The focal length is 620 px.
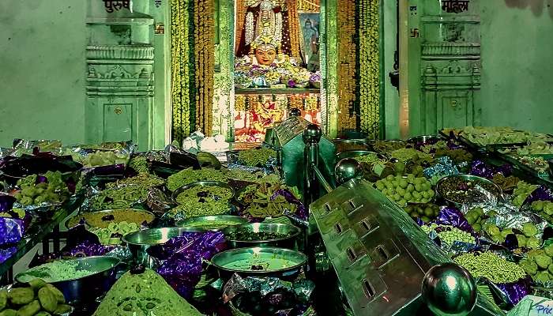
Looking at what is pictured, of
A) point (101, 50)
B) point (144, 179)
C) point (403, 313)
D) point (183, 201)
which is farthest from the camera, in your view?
point (101, 50)

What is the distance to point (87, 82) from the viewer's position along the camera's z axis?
604 cm

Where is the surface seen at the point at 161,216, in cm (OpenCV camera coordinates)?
(-53, 27, 283)

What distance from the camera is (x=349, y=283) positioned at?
1312mm

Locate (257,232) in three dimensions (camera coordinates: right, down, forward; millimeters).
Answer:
(-72, 278, 2309)

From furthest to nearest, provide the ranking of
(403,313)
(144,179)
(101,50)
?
(101,50) → (144,179) → (403,313)

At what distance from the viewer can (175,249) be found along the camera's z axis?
209 centimetres

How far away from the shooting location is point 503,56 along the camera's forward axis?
6590 mm

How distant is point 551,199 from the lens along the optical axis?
294 centimetres

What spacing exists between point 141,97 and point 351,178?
170 inches

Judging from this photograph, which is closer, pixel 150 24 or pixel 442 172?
pixel 442 172

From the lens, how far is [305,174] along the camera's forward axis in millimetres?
3123

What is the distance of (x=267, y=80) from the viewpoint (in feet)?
22.8

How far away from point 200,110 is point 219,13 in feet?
3.34

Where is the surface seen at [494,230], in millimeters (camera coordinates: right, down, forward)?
(893, 296, 2531)

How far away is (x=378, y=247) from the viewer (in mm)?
1372

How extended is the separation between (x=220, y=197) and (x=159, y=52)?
3.29m

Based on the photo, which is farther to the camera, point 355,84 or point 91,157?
point 355,84

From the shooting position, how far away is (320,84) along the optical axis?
6859 millimetres

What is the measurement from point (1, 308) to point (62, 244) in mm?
2793

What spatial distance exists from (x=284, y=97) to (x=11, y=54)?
2.84 metres

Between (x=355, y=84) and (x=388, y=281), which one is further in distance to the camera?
(x=355, y=84)

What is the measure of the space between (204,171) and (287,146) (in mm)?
555
